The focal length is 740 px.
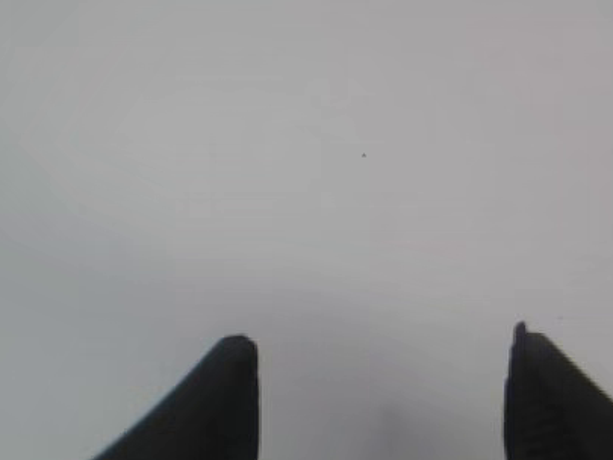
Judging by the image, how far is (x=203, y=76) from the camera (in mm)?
311

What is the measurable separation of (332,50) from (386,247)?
0.283 feet

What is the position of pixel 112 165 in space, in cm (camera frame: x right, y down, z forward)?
(-7.8, -2.6, 30.9)

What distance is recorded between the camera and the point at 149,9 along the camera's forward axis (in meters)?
0.312

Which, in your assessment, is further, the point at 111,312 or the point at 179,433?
the point at 111,312

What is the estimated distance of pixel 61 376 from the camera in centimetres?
30.6

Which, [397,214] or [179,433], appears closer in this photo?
[179,433]

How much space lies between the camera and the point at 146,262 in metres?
0.308

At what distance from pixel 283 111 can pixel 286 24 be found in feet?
0.121

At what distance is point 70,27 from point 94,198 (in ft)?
0.232

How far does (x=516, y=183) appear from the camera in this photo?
1.019 feet

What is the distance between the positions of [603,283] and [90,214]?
0.702ft

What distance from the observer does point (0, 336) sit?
1.005ft

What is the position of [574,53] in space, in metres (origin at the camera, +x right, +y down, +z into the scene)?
(0.116, -0.077, 0.313)

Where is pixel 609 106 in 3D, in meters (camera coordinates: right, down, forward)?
(0.131, -0.053, 0.313)

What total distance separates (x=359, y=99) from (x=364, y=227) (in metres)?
0.054

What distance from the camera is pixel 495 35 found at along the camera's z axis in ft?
1.028

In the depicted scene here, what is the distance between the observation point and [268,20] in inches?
12.29

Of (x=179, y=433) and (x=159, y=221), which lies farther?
(x=159, y=221)

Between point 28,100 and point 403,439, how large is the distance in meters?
0.204

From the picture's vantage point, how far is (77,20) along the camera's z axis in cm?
31.1
